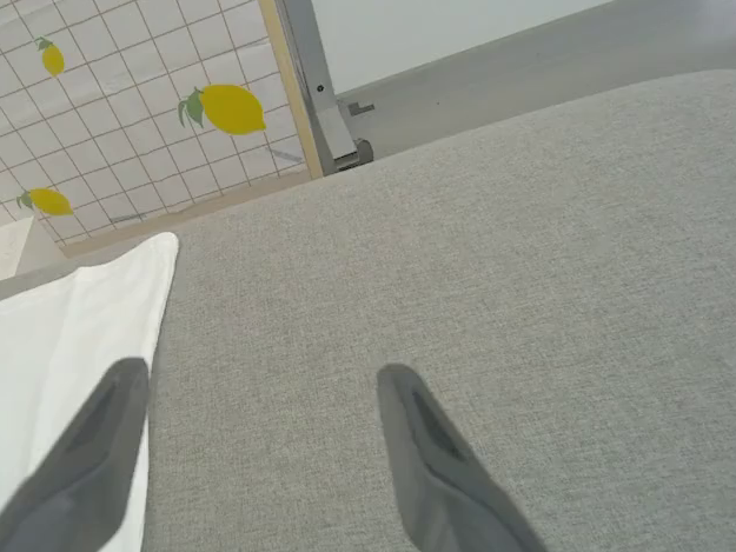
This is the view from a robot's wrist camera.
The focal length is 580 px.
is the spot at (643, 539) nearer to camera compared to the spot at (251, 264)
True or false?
True
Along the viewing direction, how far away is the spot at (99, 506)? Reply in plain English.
Depth: 7.6 cm.
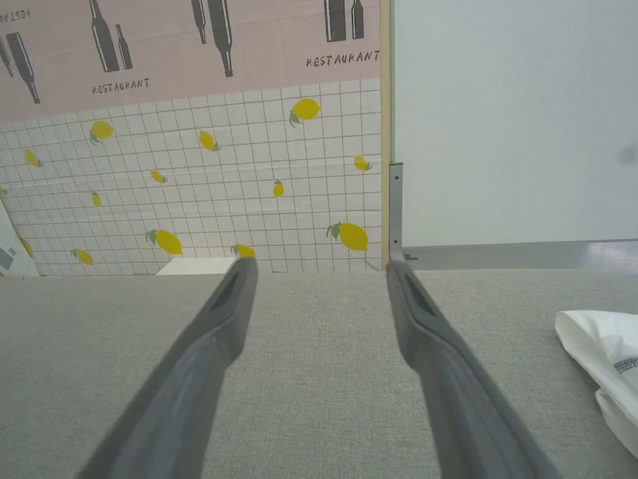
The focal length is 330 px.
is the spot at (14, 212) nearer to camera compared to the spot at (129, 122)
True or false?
False
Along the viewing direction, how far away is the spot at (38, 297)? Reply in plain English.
Depth: 44.8 cm.
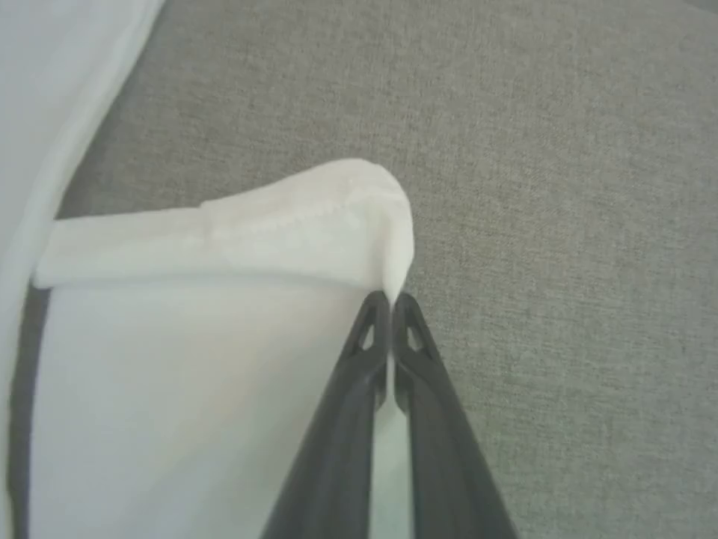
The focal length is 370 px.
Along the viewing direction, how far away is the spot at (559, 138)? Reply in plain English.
Depth: 12.8 cm.
